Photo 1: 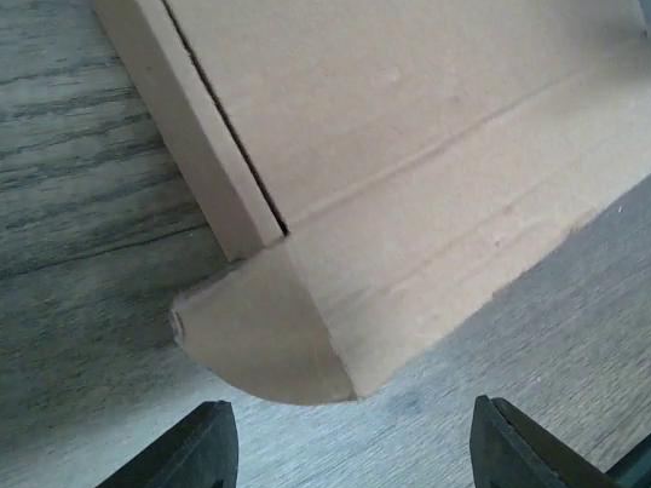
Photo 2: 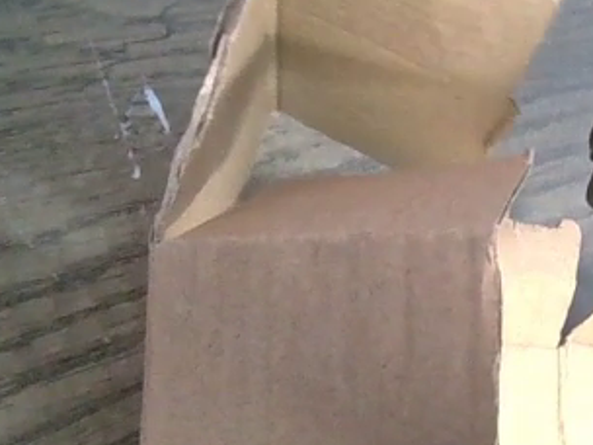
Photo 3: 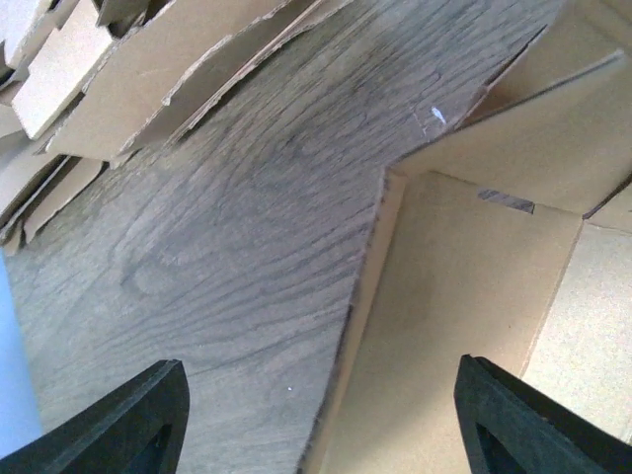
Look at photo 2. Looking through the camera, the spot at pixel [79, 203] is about 18.9 centimetres away.
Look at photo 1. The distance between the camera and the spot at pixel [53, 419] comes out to 14.0 centimetres.
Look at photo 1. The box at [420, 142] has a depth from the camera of 13.5 centimetres.
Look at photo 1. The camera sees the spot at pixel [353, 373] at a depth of 12.5 centimetres.
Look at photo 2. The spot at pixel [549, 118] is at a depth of 29.0 centimetres.
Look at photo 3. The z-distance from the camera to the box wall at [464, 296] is 13.6 centimetres.
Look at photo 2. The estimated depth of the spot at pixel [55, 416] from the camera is 17.7 centimetres.
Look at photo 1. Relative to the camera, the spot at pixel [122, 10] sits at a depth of 12.3 centimetres.
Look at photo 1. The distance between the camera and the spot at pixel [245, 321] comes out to 12.3 centimetres.
